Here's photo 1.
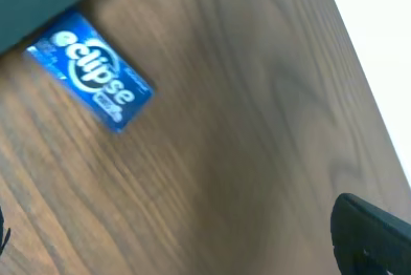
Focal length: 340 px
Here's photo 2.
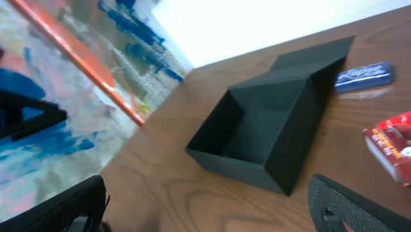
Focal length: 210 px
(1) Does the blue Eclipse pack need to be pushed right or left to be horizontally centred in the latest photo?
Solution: left
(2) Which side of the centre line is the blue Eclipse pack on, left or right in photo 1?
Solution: left
